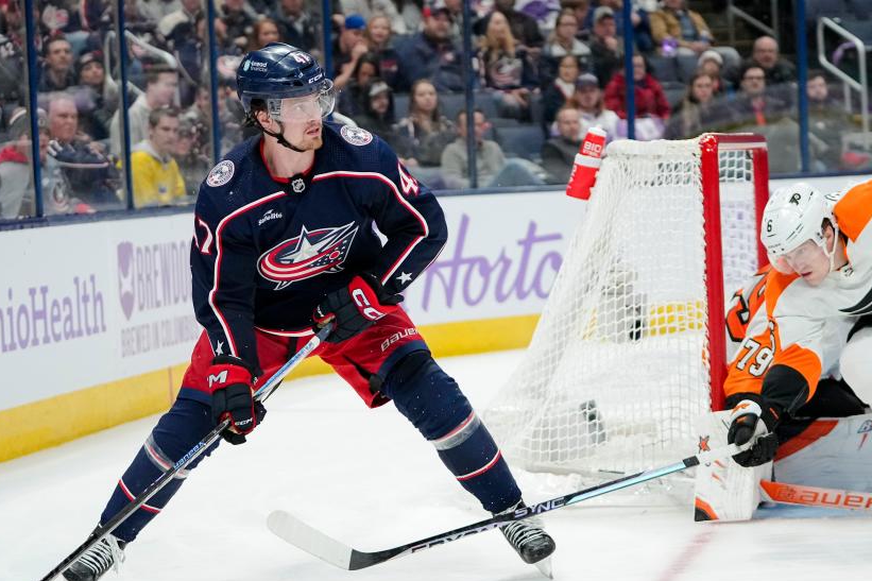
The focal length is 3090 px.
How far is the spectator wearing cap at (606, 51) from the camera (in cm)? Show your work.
Edges: (602, 6), (605, 85)
Real size ≈ 38.4 cm
Apparent size = √((605 − 602)² + (85 − 6)²) = 79 px
Depth = focal length × real size / apparent size = 3090 × 38.4 / 79 = 1502.0 cm
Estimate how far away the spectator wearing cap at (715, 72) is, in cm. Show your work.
Edges: (706, 50), (721, 94)
Real size ≈ 23.1 cm
Apparent size = √((721 − 706)² + (94 − 50)²) = 46 px
Depth = focal length × real size / apparent size = 3090 × 23.1 / 46 = 1551.7 cm
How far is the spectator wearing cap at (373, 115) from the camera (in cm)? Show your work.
Edges: (379, 80), (379, 135)
Real size ≈ 25.9 cm
Apparent size = 135 − 80 = 55 px
Depth = focal length × real size / apparent size = 3090 × 25.9 / 55 = 1455.1 cm
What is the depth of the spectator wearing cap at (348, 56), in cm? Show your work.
Edges: (353, 13), (342, 89)
Real size ≈ 35.3 cm
Apparent size = √((353 − 342)² + (89 − 13)²) = 77 px
Depth = focal length × real size / apparent size = 3090 × 35.3 / 77 = 1416.6 cm
